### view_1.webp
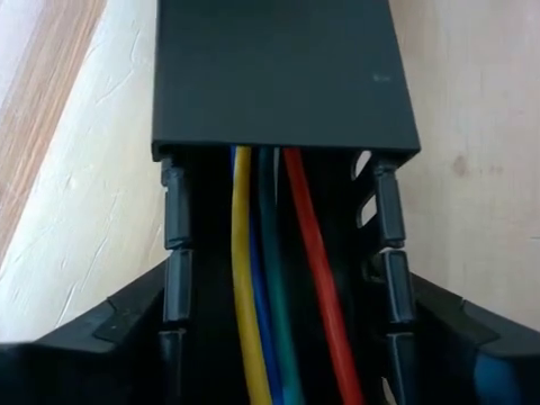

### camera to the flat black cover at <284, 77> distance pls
8.1 centimetres.

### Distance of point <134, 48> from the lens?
13.4 centimetres.

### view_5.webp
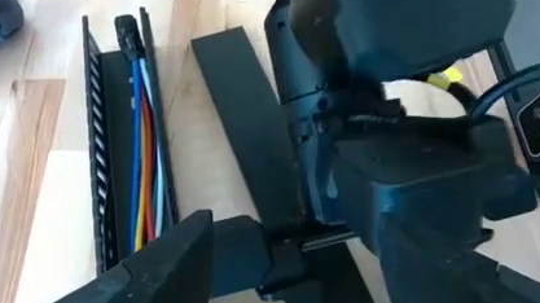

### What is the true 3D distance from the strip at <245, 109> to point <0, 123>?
20.3 centimetres.

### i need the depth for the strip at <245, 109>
34.7 centimetres.

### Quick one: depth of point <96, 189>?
28.9 centimetres.

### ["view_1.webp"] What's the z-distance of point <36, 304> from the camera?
11.2 centimetres.

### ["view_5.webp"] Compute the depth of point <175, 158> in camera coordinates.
33.0 centimetres.

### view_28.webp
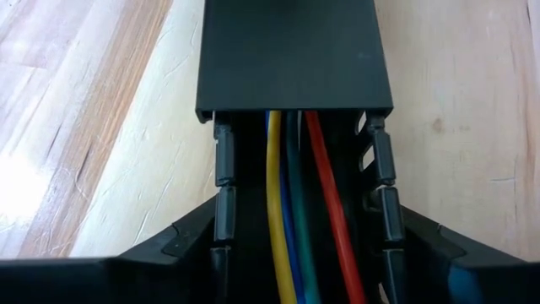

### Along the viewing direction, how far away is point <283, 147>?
9.8 centimetres.

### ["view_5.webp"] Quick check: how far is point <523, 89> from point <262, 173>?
23.3 centimetres.

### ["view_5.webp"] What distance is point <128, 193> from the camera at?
30.8 centimetres.

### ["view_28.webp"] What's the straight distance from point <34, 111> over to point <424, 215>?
18.8 centimetres.

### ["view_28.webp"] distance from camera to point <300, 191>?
9.6 centimetres.

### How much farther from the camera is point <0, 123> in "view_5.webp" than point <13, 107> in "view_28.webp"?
20.4 centimetres.

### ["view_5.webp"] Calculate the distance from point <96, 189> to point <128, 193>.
2.6 centimetres.

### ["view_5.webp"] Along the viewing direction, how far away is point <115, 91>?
35.5 centimetres.

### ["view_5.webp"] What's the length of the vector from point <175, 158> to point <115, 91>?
8.5 centimetres.

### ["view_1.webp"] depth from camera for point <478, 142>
13.0 centimetres.

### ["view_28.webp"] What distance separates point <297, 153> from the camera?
9.8 centimetres.

